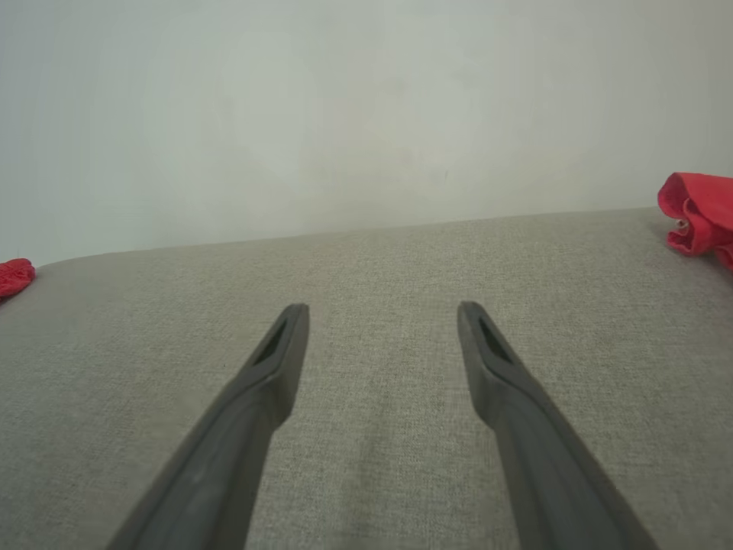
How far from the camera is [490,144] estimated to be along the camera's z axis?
437 millimetres

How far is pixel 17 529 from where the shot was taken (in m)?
0.166

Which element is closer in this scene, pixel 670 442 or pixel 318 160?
pixel 670 442

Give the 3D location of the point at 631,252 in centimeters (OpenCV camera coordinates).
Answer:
(17.8, -1.5, 23.7)

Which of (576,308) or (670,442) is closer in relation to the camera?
(670,442)

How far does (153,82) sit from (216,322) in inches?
16.70

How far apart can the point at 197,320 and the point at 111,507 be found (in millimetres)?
128

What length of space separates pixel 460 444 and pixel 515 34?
40.8 centimetres

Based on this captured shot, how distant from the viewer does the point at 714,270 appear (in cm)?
20.2

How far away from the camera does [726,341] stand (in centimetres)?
15.8

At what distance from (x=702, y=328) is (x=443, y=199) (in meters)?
0.349

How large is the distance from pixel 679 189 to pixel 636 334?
12.7 centimetres

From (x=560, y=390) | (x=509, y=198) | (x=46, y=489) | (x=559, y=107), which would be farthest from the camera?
(x=509, y=198)

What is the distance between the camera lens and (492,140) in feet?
1.423

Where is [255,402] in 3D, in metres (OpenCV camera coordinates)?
(-0.022, 0.026, 0.077)

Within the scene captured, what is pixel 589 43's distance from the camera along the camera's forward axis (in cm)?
35.8

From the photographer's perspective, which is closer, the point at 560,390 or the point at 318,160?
the point at 560,390

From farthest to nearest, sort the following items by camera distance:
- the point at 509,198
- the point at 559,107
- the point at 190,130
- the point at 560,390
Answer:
1. the point at 190,130
2. the point at 509,198
3. the point at 559,107
4. the point at 560,390

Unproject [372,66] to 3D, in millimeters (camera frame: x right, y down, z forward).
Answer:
(7, -240, 428)

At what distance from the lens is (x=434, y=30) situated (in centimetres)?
39.2

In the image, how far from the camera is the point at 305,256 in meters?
0.333

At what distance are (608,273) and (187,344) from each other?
0.269m

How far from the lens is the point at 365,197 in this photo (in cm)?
51.5
